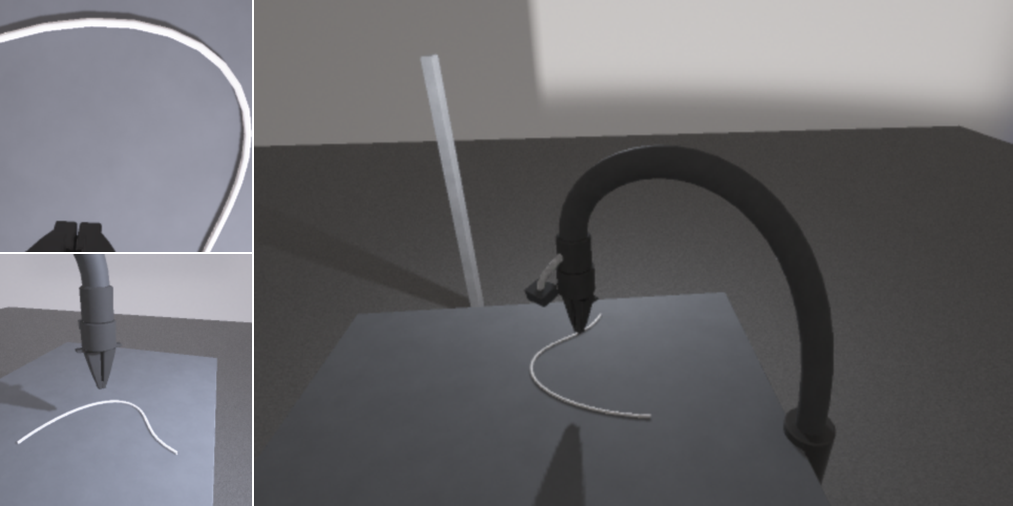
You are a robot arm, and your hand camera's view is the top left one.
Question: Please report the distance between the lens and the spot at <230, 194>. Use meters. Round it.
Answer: 0.23 m

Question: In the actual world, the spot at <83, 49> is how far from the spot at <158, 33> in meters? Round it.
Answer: 0.05 m

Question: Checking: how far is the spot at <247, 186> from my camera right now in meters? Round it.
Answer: 0.24 m

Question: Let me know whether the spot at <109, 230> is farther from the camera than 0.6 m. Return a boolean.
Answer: false

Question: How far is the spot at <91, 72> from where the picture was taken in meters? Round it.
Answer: 0.21 m

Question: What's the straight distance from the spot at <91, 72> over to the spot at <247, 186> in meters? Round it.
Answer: 0.14 m

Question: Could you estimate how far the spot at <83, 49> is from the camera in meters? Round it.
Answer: 0.21 m

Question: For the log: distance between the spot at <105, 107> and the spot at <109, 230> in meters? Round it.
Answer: 0.09 m

